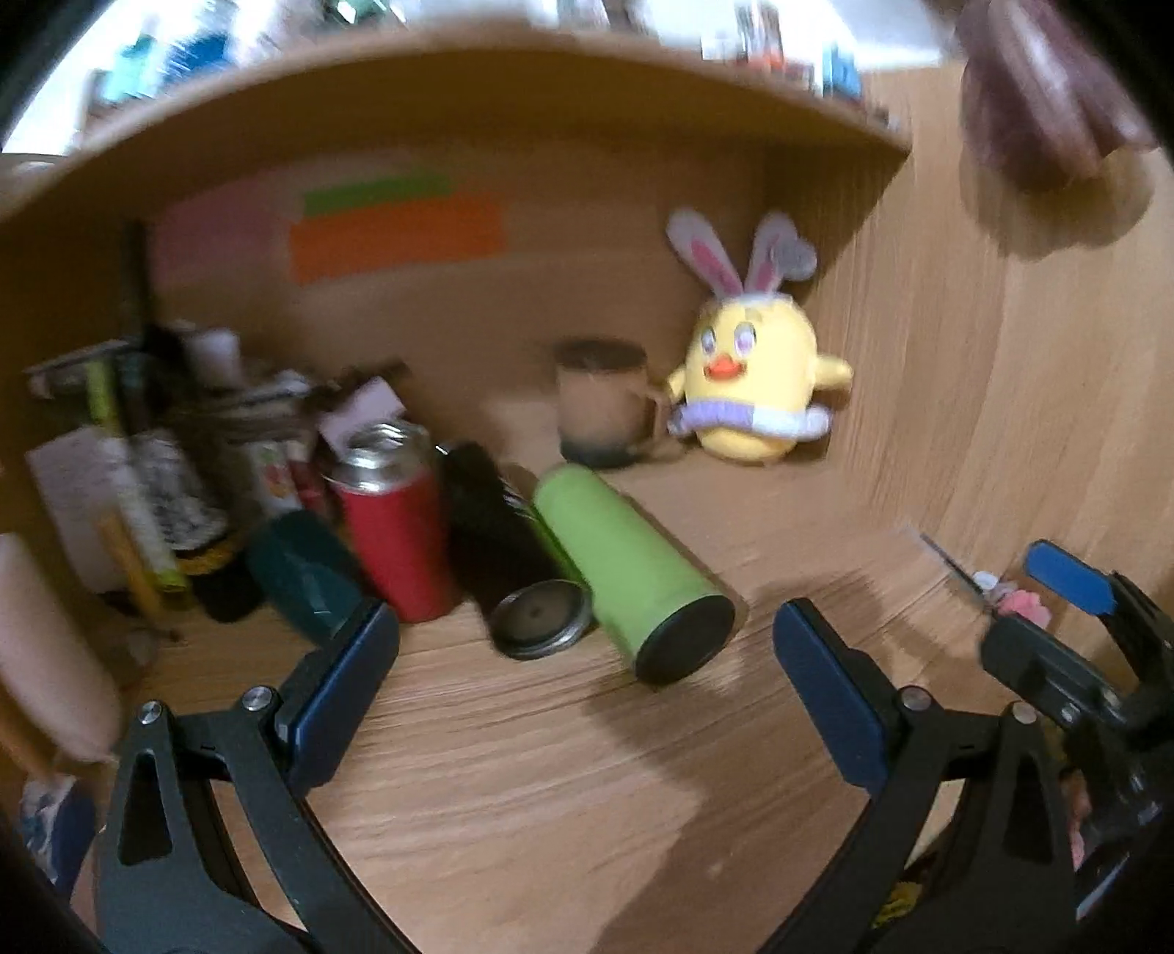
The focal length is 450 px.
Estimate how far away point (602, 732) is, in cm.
21.6
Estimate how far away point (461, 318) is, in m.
0.42
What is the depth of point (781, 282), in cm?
47.2
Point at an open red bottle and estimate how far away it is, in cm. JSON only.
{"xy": [397, 529], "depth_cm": 24.2}
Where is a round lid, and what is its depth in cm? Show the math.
Location: (541, 618)
Edge pixels: (490, 638), (591, 601)
Size in pixels = √((591 - 490)² + (638 - 601)²) = 108 px
True size ≈ 6.4 cm
Depth = focal length · true size / size in pixels = 450 · 6.4 / 108 = 26.7 cm
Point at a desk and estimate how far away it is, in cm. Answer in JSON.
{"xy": [551, 771], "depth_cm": 19.5}
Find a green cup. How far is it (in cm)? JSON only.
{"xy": [632, 569], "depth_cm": 24.7}
